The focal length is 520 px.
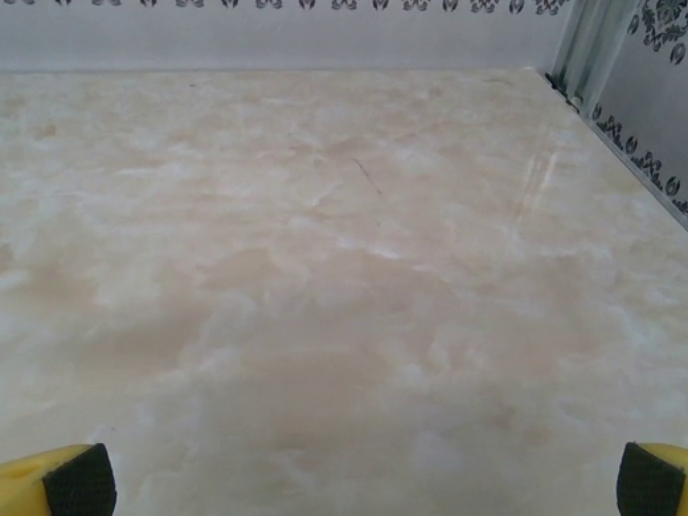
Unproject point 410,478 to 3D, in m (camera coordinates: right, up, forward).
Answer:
(0.024, -0.078, 0.181)

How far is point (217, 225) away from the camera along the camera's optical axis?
0.27 meters

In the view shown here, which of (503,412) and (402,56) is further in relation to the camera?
(402,56)

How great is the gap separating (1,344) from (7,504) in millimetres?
172

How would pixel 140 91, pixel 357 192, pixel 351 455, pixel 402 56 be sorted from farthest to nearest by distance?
pixel 402 56, pixel 140 91, pixel 357 192, pixel 351 455

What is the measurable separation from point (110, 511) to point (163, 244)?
182mm

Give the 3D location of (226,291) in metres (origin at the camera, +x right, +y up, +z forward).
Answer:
(-0.054, -0.016, 0.241)

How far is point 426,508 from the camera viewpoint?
173mm

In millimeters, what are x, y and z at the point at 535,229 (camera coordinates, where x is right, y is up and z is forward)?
(107, 16, 287)

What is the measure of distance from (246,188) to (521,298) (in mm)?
161

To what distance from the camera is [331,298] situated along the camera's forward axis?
0.793 ft

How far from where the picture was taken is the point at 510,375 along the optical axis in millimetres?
214

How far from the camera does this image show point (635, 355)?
225 millimetres

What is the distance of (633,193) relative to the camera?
1.045 ft

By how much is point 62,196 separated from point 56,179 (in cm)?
1.7

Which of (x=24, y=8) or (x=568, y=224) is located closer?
(x=568, y=224)

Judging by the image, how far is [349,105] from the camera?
0.38 meters

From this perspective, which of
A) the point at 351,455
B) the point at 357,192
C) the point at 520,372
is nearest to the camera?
the point at 351,455

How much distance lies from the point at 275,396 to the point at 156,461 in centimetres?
4.7

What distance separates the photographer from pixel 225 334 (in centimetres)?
22.3

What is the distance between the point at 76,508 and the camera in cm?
8.3

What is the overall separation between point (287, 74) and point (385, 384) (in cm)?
28.4

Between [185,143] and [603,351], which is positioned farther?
[185,143]
